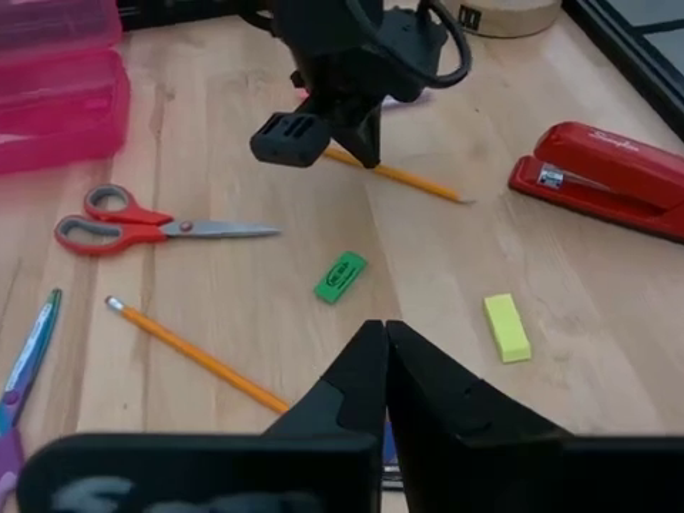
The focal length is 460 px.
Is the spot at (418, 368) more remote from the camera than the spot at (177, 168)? no
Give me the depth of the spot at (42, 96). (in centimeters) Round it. approximately 51 cm
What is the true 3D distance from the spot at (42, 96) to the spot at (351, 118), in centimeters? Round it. approximately 39 cm
